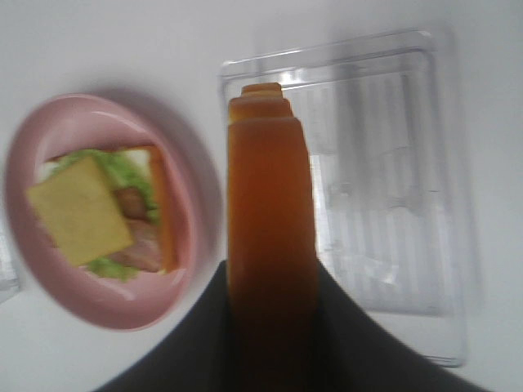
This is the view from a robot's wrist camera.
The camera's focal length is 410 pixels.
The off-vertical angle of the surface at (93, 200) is 85 degrees.
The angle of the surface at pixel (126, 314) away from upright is 39 degrees.
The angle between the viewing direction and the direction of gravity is 24 degrees.
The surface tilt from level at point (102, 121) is 12 degrees.
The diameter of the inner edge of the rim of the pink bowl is 191 mm.
